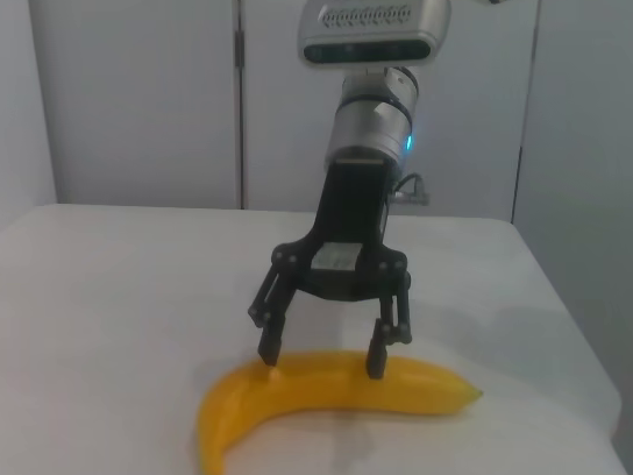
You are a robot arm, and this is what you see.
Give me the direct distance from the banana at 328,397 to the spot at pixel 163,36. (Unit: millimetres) 558 millimetres
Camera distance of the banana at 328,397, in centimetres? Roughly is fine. 49 centimetres
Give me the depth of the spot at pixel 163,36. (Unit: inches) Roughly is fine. 34 inches
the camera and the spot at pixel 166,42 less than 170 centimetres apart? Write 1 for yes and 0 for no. 1
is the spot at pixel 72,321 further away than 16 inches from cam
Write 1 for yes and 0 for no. 1
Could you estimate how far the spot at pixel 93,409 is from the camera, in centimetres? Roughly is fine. 49 centimetres
